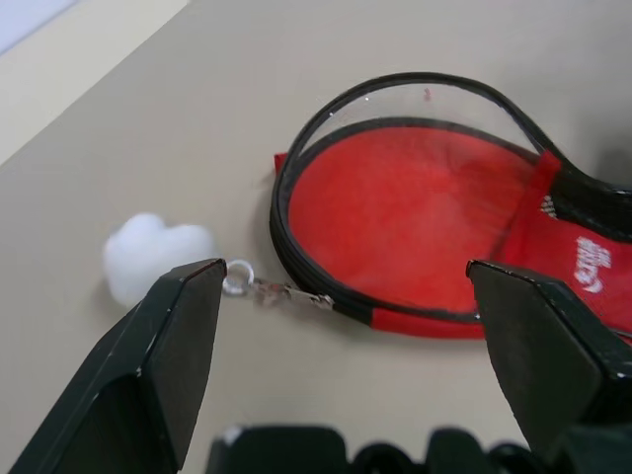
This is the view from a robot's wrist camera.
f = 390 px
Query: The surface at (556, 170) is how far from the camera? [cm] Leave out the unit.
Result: 23.7
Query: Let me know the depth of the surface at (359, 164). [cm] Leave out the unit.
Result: 26.3
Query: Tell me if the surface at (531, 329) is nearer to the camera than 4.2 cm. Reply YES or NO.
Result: NO.
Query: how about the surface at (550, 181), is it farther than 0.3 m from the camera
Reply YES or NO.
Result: NO.
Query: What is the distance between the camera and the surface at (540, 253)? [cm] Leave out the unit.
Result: 21.7
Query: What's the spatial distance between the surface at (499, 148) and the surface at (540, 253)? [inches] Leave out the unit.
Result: 3.3
